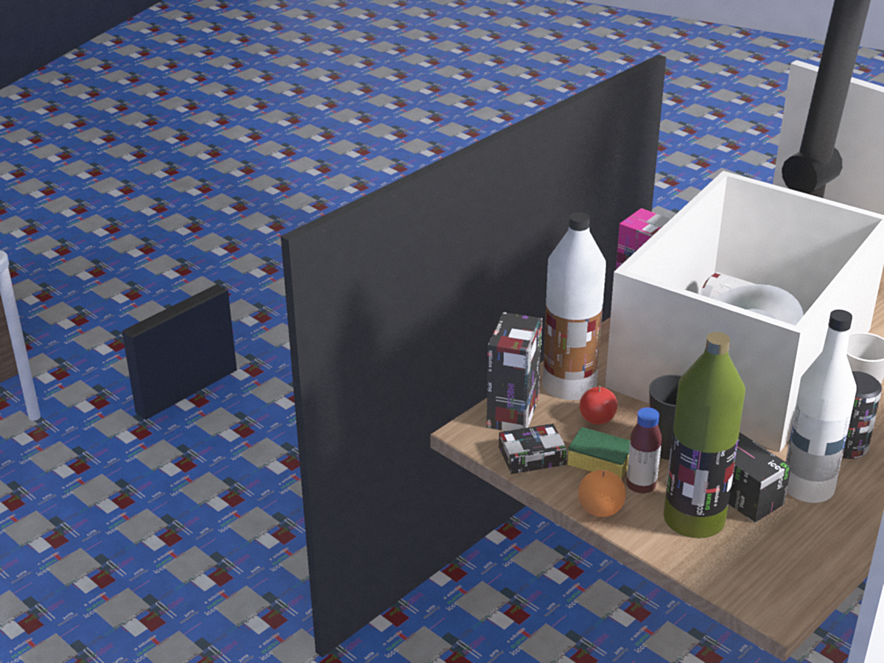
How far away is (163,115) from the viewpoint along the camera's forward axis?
4.737m

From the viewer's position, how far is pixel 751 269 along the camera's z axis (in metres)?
2.383

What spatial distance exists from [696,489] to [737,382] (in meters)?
0.170

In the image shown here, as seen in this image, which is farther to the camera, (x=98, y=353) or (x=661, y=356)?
(x=98, y=353)

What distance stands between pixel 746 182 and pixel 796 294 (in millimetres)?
220

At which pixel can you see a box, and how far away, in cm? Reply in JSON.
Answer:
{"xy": [532, 448], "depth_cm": 200.8}

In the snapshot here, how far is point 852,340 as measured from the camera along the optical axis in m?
2.130

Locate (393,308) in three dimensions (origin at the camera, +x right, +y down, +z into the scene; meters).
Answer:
(-0.086, -0.041, 2.390)

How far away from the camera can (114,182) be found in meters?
4.323

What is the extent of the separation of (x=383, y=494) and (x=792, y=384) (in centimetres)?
91.3

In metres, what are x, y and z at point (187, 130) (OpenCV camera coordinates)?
(-0.878, -0.695, 4.638)

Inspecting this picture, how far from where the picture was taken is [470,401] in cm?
269.1

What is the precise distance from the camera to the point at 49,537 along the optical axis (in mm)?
2951

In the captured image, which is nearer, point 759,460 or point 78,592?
point 759,460

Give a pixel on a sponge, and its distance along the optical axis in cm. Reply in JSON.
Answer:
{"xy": [599, 452], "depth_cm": 199.2}

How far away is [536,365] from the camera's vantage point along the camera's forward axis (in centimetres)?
208.7

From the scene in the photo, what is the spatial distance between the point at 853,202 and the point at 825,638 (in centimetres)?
87.4

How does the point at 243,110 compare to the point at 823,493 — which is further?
the point at 243,110

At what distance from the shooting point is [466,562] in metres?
2.880
